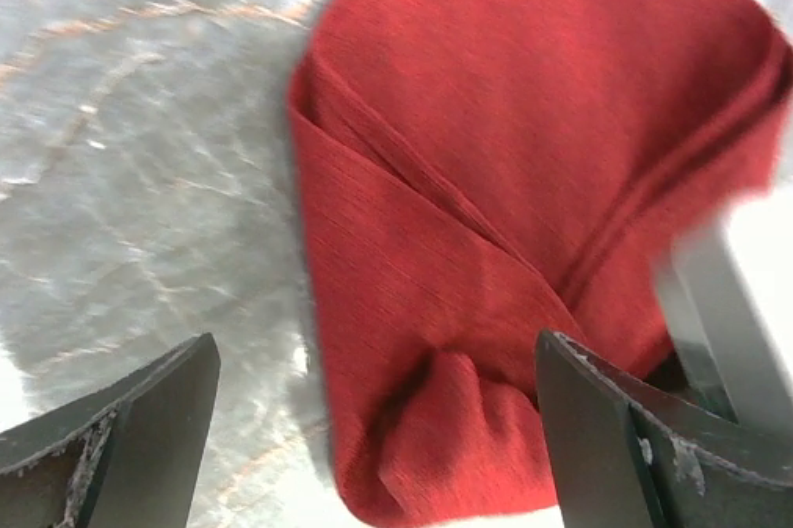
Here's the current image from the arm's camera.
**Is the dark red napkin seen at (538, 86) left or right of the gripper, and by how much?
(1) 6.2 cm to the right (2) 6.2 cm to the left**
1

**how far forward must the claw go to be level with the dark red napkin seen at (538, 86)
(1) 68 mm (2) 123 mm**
2

